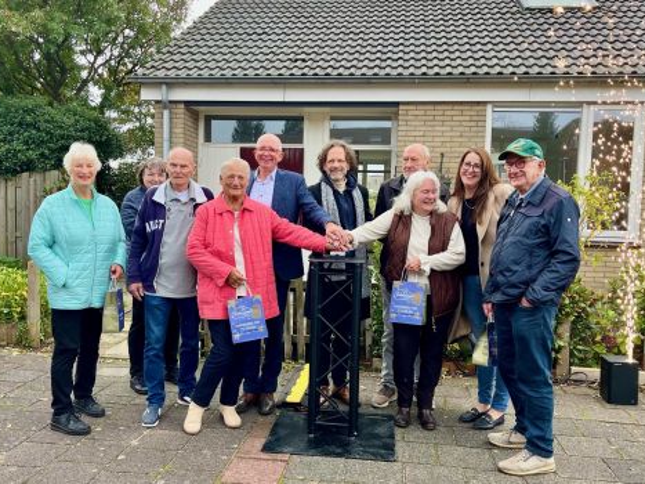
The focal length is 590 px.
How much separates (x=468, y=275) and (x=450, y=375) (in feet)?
5.20

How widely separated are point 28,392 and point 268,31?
8.02 metres

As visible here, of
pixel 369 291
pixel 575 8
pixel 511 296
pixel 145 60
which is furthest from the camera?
pixel 145 60

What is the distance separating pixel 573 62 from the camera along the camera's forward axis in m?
8.88

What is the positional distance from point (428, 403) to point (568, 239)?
1577 millimetres

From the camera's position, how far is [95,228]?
159 inches

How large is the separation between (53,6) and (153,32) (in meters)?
3.06

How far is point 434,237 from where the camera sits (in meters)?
4.05

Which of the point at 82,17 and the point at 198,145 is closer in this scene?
the point at 198,145

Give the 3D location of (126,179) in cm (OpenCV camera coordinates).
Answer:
(-445, -142, 1324)

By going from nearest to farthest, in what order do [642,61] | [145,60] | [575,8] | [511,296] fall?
1. [511,296]
2. [642,61]
3. [575,8]
4. [145,60]

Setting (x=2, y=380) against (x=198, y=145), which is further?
(x=198, y=145)

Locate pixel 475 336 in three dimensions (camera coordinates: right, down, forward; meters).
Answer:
(1.08, 0.67, 4.20)

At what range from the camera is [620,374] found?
4805mm

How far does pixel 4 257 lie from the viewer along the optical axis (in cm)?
956

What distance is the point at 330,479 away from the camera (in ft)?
11.2

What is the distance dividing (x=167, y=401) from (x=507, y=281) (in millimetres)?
2748

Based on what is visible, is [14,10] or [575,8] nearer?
[575,8]

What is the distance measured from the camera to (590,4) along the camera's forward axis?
34.8ft

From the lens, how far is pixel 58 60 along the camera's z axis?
15032 millimetres

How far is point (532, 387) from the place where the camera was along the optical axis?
358cm

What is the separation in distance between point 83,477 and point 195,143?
7.25 metres

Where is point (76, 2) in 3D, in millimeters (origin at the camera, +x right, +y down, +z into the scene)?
(-5677, -5532, 13450)
